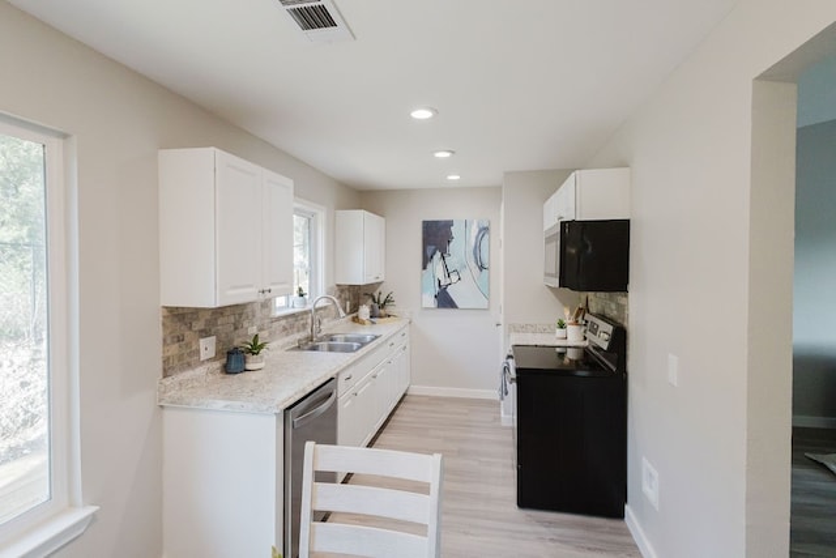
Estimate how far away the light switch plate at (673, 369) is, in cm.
192.4
